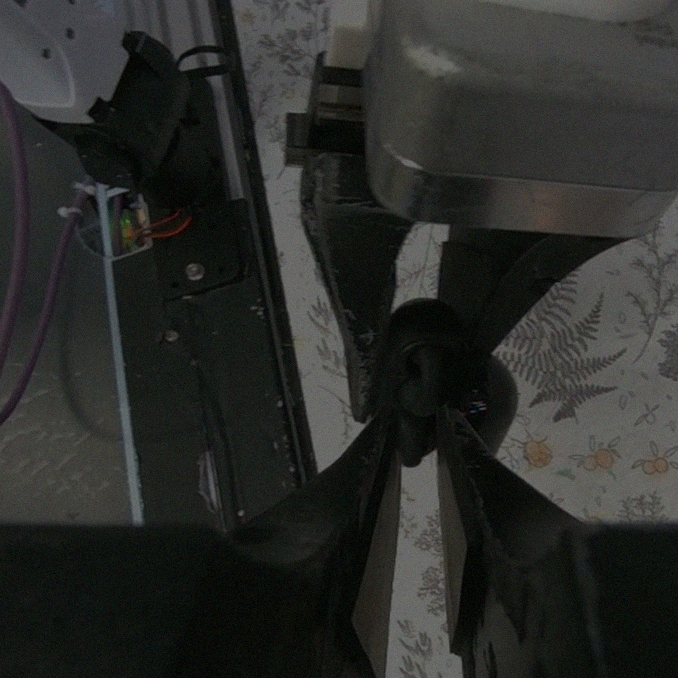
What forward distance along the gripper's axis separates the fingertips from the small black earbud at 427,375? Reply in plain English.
Looking down the gripper's axis, the fingertips are behind the small black earbud at 427,375 by 2.4 cm.
